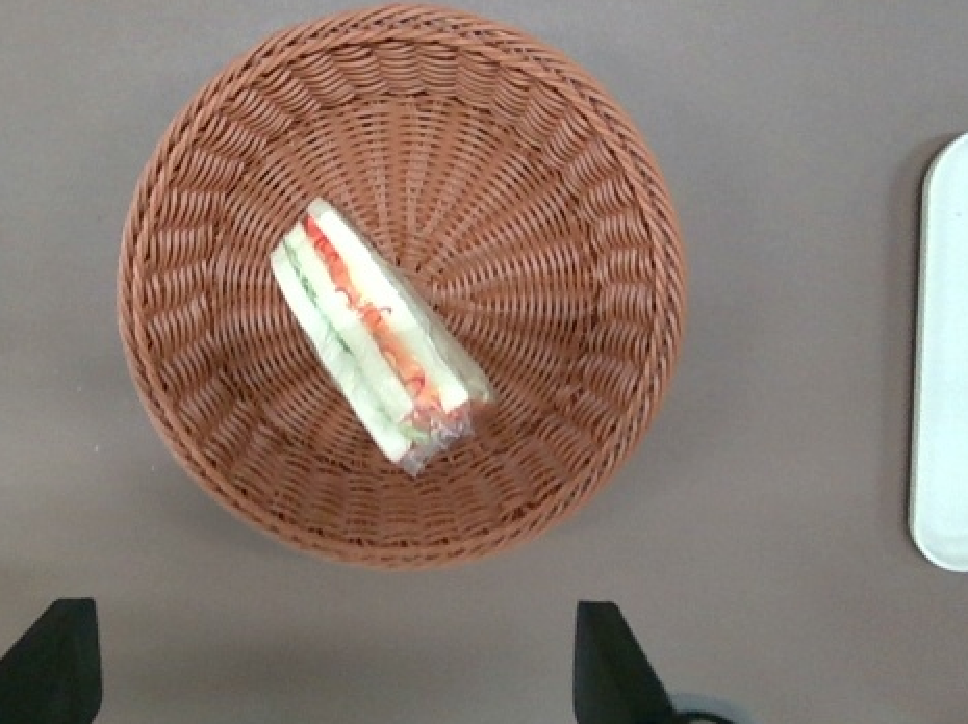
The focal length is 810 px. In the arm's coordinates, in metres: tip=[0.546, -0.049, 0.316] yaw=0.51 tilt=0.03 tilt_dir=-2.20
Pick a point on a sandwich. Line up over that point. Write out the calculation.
Sandwich: pixel (379, 340)
Spot straight below the gripper: (384, 392)
Gap right in the picture ≈ -0.003 m
Gap up in the picture ≈ 0.021 m
Picture right, in the arm's axes = (cos(yaw), sin(yaw)) = (cos(0.51), sin(0.51)) = (0.873, 0.488)
Picture up, in the arm's axes = (-sin(yaw), cos(yaw)) = (-0.488, 0.873)
Move = gap right × picture right + gap up × picture up = -0.003 × (0.873, 0.488) + 0.021 × (-0.488, 0.873) = (-0.013, 0.017) m
New position = tip + move = (0.546, -0.049) + (-0.013, 0.017) = (0.533, -0.032) m
Length of the move = √((-0.013)² + 0.017²) = 0.021 m
Lined up already (within 0.02 m)? 0.021 ≥ 0.02, so no
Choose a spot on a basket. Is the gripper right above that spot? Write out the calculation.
Basket: pixel (567, 159)
Spot straight below the gripper: (384, 392)
Gap right in the picture ≈ 0.095 m
Gap up in the picture ≈ 0.106 m
Picture right, in the arm's axes = (cos(yaw), sin(yaw)) = (cos(0.51), sin(0.51)) = (0.873, 0.488)
Picture up, in the arm's axes = (-sin(yaw), cos(yaw)) = (-0.488, 0.873)
Move = gap right × picture right + gap up × picture up = 0.095 × (0.873, 0.488) + 0.106 × (-0.488, 0.873) = (0.031, 0.139) m
New position = tip + move = (0.546, -0.049) + (0.031, 0.139) = (0.577, 0.090) m
Length of the move = √(0.031² + 0.139²) = 0.142 m
Lined up (within 0.02 m)? 0.142 ≥ 0.02, so no
